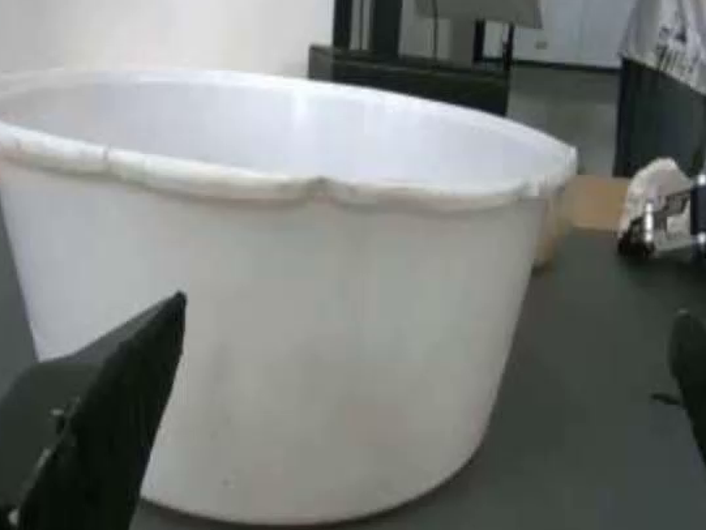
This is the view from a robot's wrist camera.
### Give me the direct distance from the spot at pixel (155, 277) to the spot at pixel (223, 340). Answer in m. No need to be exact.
0.02 m.

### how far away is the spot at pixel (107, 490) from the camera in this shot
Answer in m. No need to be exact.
0.10 m.

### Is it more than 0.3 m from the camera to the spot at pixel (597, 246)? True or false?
True.

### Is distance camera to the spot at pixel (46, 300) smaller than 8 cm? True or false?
False.

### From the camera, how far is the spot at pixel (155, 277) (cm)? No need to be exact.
17 cm.

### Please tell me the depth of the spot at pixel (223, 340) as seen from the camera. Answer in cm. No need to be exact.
17 cm.

